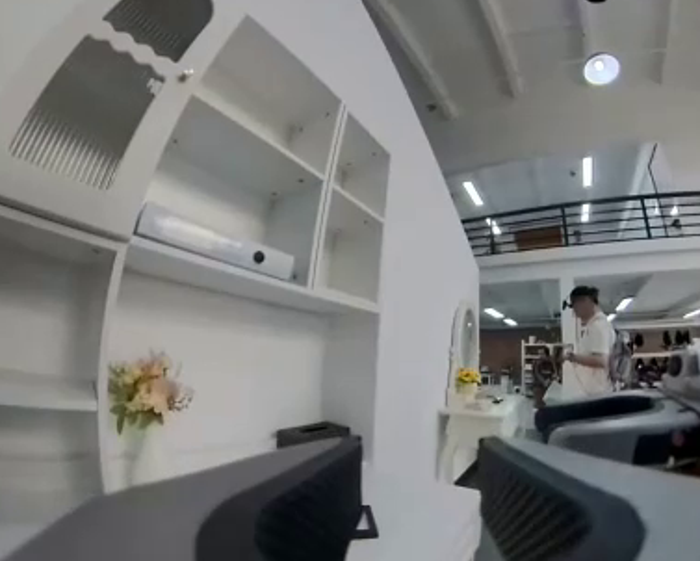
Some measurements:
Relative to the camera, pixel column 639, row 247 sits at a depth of 2.71 meters.
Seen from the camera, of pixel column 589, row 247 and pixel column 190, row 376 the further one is pixel column 589, row 247.
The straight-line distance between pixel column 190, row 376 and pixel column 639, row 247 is 5.08 meters.
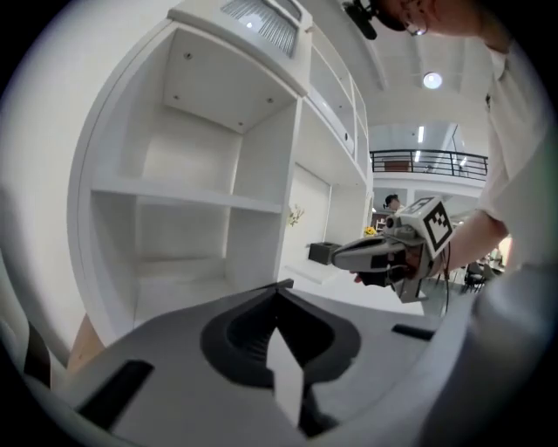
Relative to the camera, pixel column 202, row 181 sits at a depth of 0.34 meters.
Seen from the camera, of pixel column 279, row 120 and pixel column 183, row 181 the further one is pixel column 183, row 181.
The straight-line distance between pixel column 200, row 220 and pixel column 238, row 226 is 0.13 meters.
